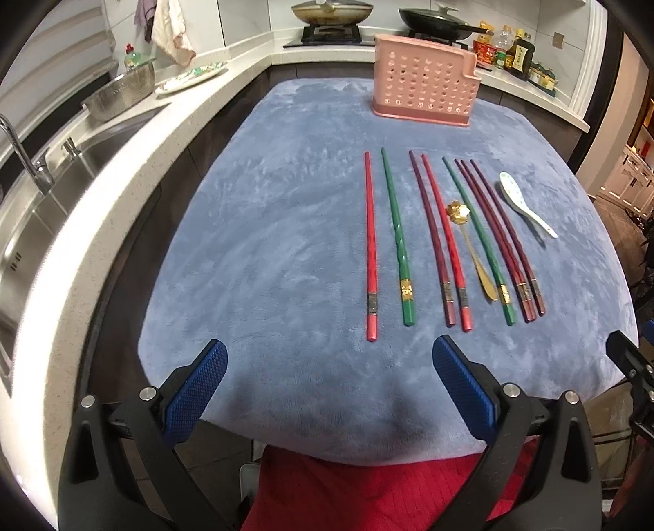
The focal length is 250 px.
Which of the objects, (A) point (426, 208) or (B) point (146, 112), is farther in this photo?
(B) point (146, 112)

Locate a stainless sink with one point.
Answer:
[61, 196]

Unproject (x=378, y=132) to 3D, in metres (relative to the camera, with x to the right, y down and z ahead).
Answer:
(0.078, -0.204, 0.342)

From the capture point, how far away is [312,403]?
16.4cm

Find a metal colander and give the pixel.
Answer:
(122, 92)

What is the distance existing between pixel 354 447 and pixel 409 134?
40.1 cm

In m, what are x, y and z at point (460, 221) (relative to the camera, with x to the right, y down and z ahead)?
(0.144, -0.048, 0.244)

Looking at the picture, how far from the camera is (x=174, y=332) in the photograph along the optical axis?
194 millimetres

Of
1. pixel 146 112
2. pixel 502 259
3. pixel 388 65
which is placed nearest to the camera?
pixel 502 259

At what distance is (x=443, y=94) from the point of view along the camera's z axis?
319 mm

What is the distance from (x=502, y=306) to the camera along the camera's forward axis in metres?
0.193

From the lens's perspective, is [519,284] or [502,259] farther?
[502,259]

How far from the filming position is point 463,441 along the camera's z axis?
13.8 cm

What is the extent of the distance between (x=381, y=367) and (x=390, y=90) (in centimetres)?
39.6

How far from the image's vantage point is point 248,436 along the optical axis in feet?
0.514

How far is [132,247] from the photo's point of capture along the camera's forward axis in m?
0.227

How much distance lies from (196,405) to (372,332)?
0.141 m

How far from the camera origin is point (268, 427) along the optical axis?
15.7 cm
